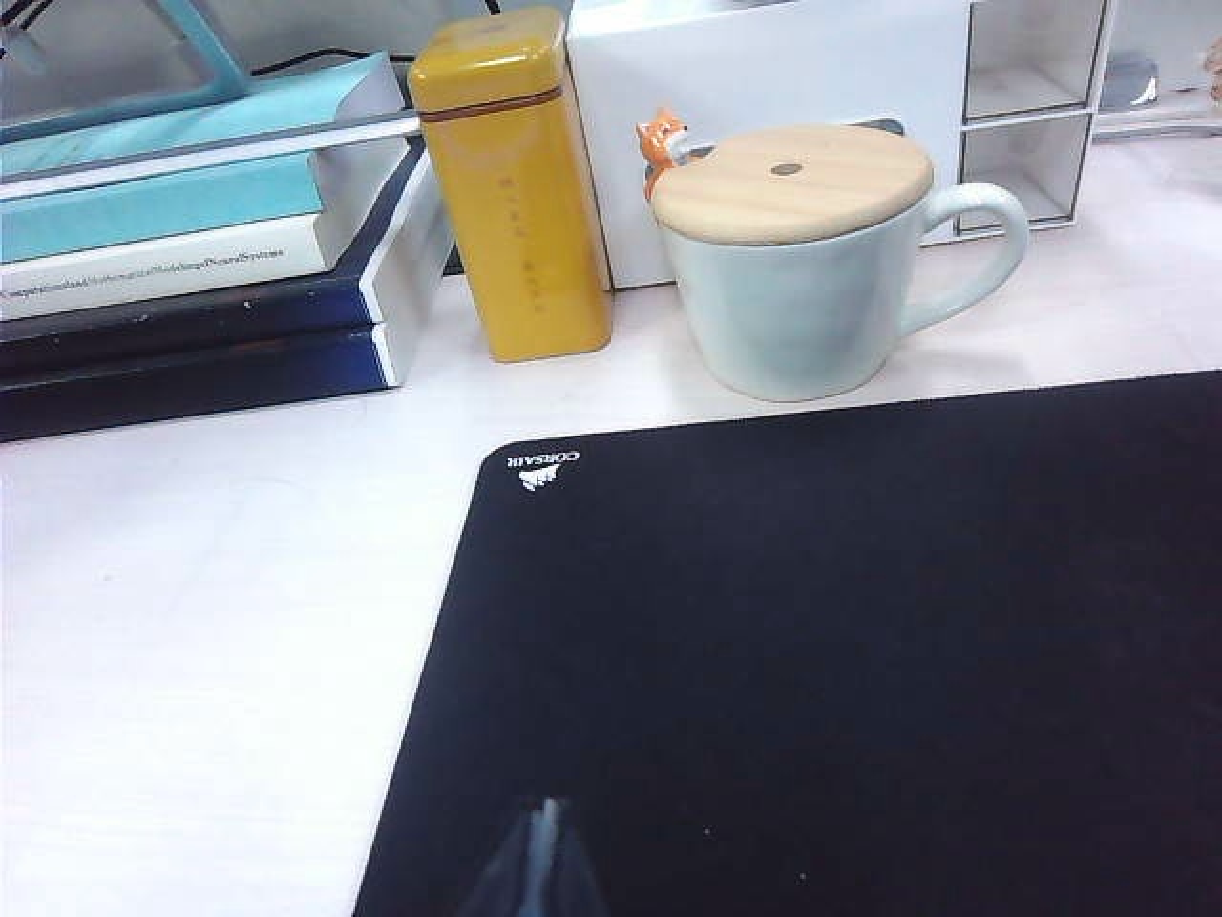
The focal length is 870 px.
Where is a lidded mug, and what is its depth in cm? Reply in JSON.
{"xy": [802, 268], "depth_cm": 29.1}
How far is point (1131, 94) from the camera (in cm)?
50.0
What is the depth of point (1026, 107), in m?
0.37
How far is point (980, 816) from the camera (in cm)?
20.0
